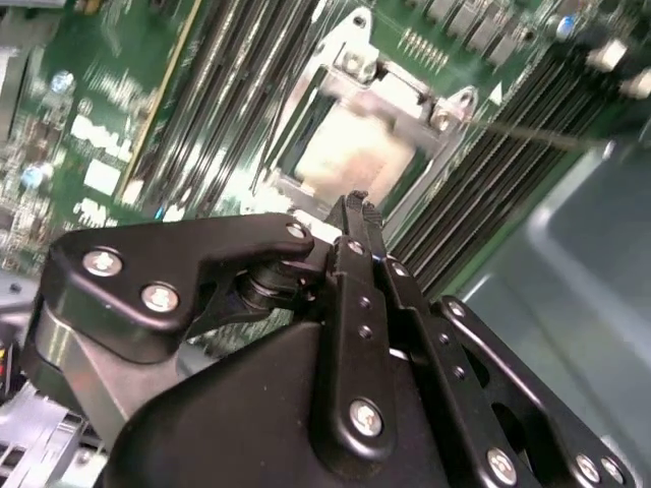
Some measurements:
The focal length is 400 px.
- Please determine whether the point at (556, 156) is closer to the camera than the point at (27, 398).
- Yep
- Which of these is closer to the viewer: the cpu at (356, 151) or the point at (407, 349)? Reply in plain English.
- The point at (407, 349) is closer to the camera.
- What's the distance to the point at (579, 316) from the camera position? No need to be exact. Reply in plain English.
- Close to 153 mm.
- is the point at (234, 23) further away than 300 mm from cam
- Nope
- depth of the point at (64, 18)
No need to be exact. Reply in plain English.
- About 155 mm.
